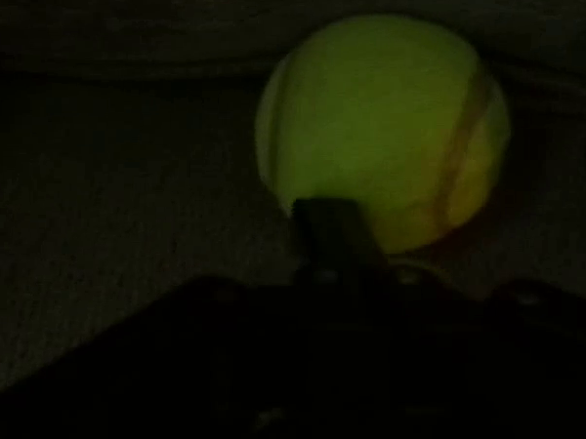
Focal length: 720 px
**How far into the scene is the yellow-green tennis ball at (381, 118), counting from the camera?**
I'd say 16.2 cm.

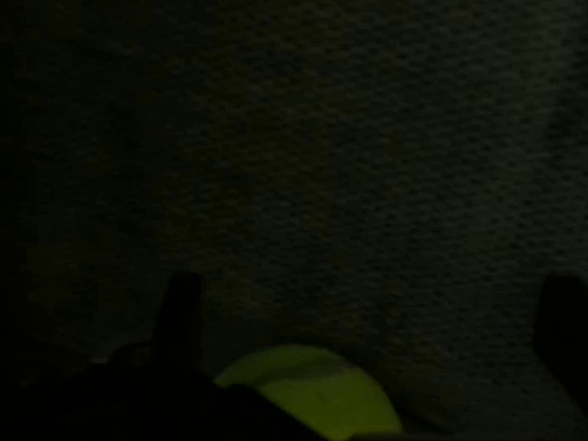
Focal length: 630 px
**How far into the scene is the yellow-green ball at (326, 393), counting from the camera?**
I'd say 16.8 cm.

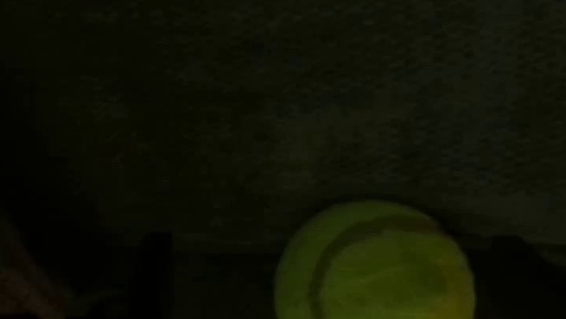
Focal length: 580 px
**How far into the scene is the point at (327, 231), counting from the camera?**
I'd say 18.2 cm.

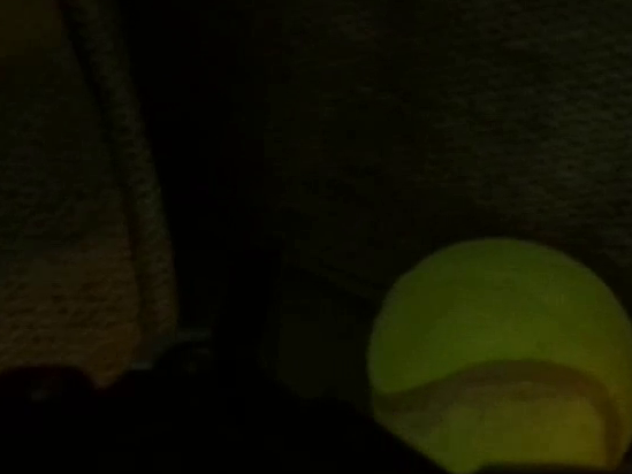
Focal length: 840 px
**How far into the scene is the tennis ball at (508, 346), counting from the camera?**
I'd say 17.4 cm.

